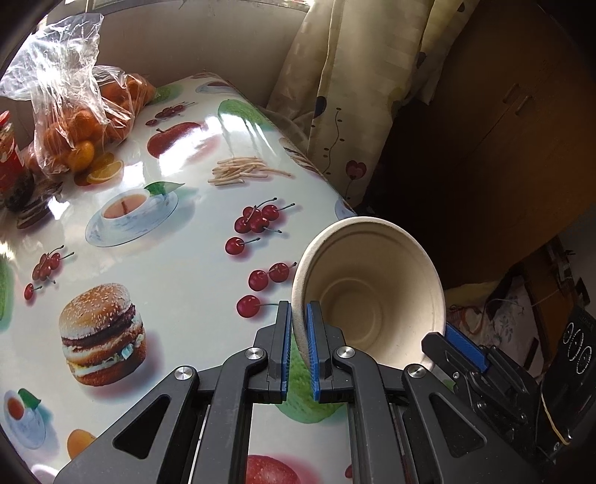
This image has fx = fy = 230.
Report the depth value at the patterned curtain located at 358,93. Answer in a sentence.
Seen from the camera, the patterned curtain located at 358,93 lies at a depth of 32.0 cm.
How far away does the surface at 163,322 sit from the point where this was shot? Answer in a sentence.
Looking through the camera, the surface at 163,322 is about 15.5 cm away.
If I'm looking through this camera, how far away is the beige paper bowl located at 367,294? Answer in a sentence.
The beige paper bowl located at 367,294 is at a depth of 18.3 cm.
